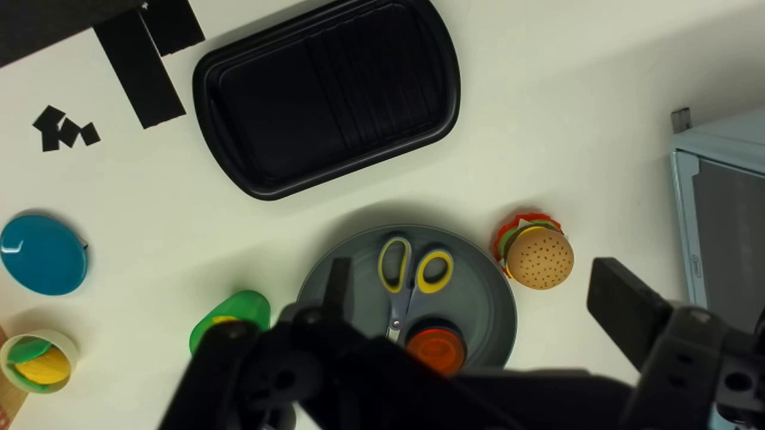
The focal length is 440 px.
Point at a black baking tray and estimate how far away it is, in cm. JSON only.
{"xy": [327, 94], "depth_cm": 44.6}
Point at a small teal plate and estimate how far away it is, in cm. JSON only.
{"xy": [43, 255], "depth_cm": 49.4}
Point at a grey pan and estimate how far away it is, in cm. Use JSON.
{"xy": [474, 302], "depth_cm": 51.2}
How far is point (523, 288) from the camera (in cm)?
51.4
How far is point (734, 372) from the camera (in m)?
0.112
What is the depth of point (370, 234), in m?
0.470
